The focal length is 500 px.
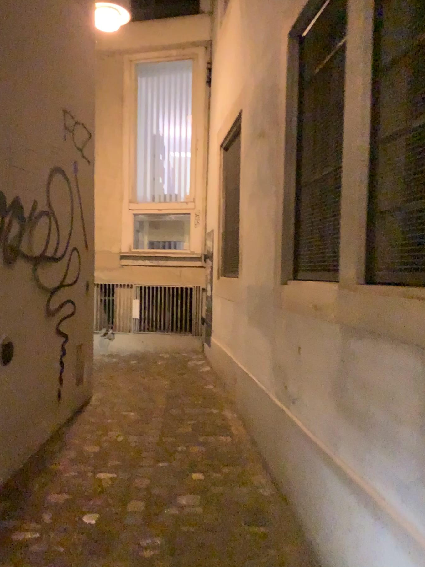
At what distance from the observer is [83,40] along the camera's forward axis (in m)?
3.71

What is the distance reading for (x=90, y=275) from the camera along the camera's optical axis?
3.89 meters

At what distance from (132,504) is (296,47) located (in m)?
2.39

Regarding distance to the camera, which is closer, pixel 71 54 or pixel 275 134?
pixel 275 134

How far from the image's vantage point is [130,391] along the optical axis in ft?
13.5

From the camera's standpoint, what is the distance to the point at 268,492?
2507 millimetres

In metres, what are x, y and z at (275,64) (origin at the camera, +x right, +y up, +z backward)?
(0.36, 1.25, -2.83)

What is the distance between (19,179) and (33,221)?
27 centimetres

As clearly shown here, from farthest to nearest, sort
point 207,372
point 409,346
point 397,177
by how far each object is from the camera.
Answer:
point 207,372 → point 397,177 → point 409,346

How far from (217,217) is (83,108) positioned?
175 centimetres

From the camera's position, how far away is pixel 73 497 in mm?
2409

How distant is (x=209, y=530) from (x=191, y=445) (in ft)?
2.89

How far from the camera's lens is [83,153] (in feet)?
11.8

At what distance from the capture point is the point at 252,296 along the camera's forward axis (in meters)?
3.30

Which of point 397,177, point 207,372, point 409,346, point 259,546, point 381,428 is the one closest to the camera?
point 409,346

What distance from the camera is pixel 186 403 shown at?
12.6ft

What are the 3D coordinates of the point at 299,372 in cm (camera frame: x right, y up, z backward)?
(40, -41, -230)

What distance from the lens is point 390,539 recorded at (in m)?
1.40

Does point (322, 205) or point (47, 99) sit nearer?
point (322, 205)

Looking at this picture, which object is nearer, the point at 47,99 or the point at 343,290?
the point at 343,290

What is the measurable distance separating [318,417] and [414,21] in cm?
145

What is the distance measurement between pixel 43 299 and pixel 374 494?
2.14 m

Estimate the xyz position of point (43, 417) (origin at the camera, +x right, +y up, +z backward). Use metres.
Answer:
(-1.00, -0.79, -2.93)
